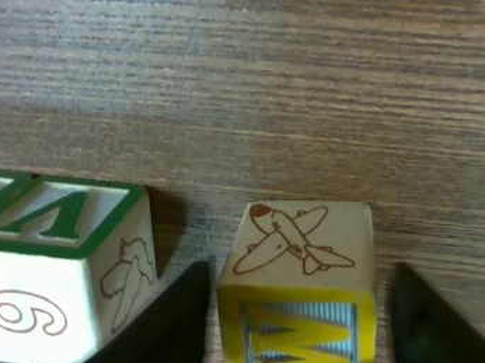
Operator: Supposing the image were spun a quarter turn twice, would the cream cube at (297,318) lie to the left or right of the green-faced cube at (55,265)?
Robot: left
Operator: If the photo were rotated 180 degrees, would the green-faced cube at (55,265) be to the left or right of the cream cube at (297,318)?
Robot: right
